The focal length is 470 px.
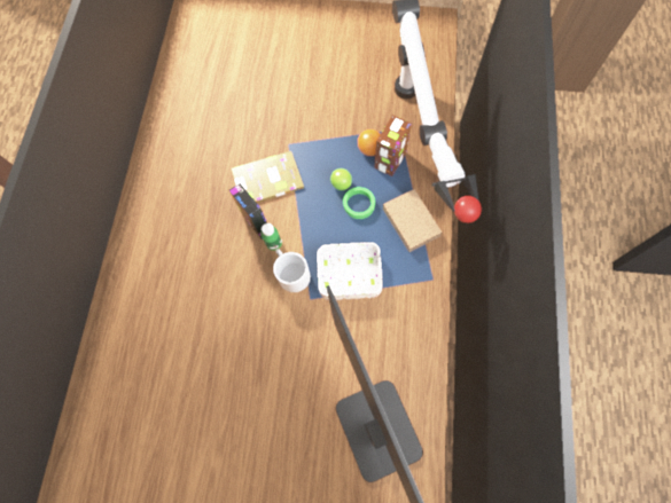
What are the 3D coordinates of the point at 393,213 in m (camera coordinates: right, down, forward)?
(0.174, -0.112, 1.396)

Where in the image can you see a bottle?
[271,237]

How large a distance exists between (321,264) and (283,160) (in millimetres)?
360

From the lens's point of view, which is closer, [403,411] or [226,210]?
[403,411]

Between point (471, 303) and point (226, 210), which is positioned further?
point (471, 303)

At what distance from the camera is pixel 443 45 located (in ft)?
5.428

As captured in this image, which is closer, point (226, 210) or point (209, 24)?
point (226, 210)

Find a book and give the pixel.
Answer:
(270, 177)

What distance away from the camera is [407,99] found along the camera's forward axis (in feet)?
5.166

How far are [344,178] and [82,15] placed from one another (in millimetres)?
779

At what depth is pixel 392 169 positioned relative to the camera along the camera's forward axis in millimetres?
1436

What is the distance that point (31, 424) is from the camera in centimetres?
116.2

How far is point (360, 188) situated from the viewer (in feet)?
4.730

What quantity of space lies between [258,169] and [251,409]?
0.717 m

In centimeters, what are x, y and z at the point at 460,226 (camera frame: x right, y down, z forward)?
(55.1, -11.1, 205.6)

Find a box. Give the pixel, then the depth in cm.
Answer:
[249,207], 127.3 cm

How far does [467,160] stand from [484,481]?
1.288 meters

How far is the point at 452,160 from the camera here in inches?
51.76

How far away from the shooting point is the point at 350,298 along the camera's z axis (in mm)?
1342

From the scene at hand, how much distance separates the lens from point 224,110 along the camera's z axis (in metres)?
1.592
